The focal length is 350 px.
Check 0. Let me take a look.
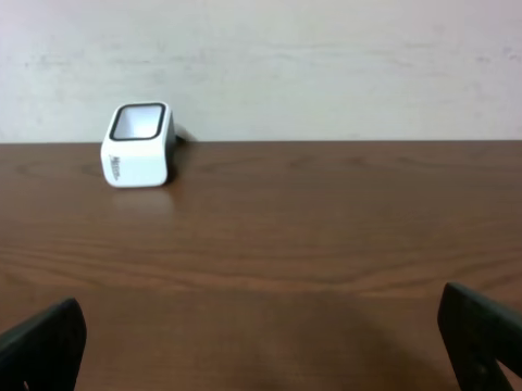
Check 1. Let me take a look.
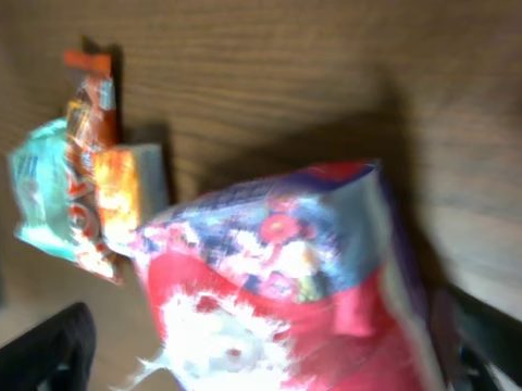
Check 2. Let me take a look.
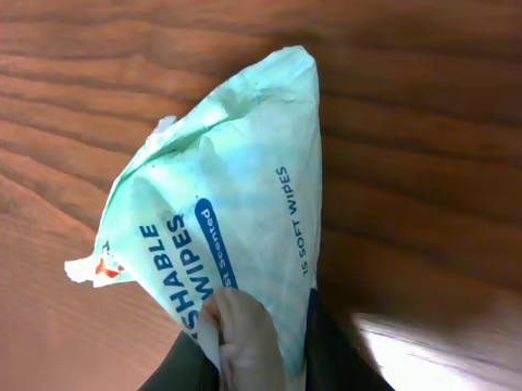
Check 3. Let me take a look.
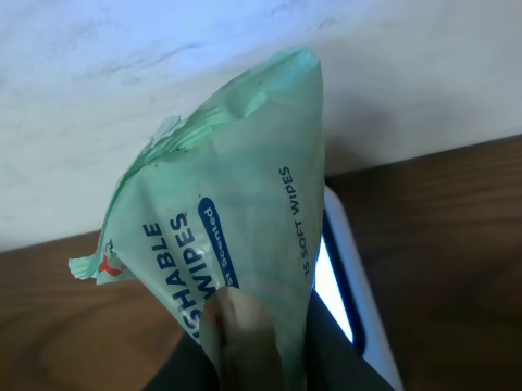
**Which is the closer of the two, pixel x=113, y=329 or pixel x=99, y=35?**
pixel x=99, y=35

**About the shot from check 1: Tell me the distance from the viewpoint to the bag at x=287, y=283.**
12.3 centimetres

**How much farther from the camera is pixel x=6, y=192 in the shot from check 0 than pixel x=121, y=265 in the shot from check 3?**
41.8 centimetres

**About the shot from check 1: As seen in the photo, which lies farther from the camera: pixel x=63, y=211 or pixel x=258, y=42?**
pixel x=63, y=211

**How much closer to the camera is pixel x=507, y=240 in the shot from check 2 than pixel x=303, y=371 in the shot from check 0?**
17.5 centimetres

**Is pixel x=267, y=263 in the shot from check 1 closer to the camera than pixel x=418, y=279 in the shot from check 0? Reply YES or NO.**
YES

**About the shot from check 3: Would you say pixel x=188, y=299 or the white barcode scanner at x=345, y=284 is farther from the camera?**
the white barcode scanner at x=345, y=284

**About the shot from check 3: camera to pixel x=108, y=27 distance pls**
16.4 centimetres

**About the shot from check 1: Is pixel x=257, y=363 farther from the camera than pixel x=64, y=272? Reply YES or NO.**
NO

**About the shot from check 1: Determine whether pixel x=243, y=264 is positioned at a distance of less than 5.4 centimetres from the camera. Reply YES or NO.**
NO

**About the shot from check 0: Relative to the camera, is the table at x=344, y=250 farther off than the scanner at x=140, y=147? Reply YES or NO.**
NO

